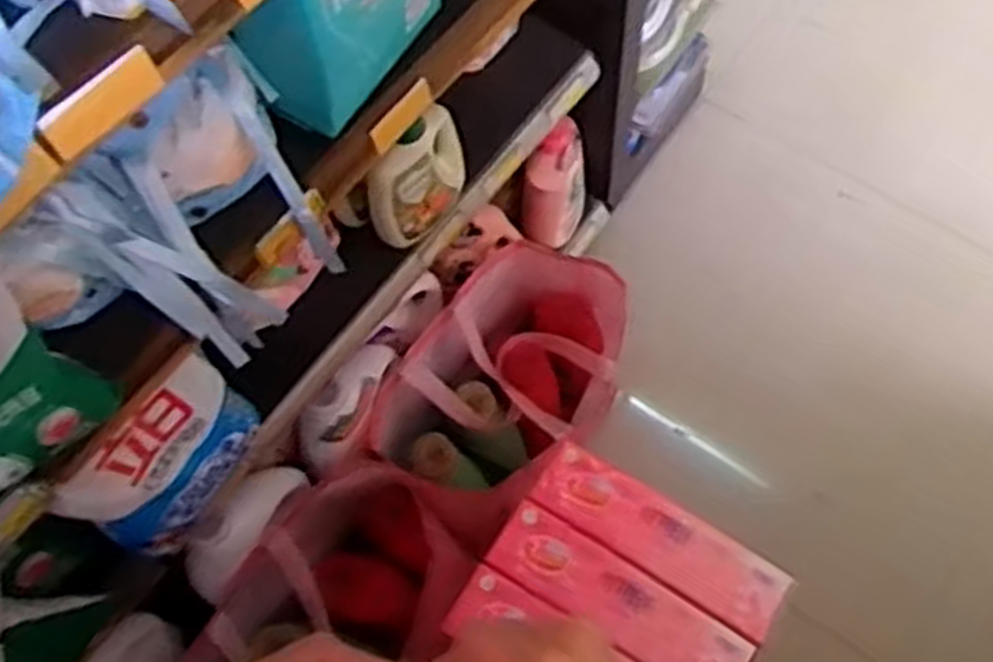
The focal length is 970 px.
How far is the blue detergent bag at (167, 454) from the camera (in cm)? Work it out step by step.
Edge pixels: (203, 355), (49, 513)
True size ≈ 22.4 cm
Apparent size = sqrt((203 - 49)^2 + (513 - 355)^2) = 221 px
Depth = focal length * true size / apparent size = 970 * 22.4 / 221 = 98.3 cm
